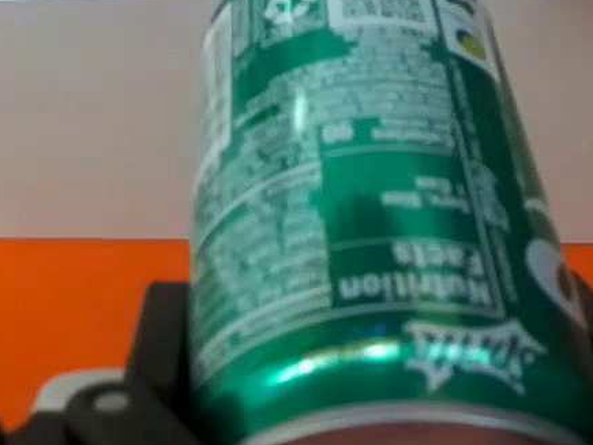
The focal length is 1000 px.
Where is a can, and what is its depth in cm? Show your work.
Position in the image: (372, 164)
Edge pixels: (189, 287), (556, 236)
Size in the image = √((556 − 189)² + (287 − 236)²) = 371 px
Real size ≈ 5.1 cm
Depth = focal length × real size / size in the image = 1000 × 5.1 / 371 = 13.7 cm
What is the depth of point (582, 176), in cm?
38.3
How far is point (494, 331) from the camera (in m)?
0.119
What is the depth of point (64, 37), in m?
0.323
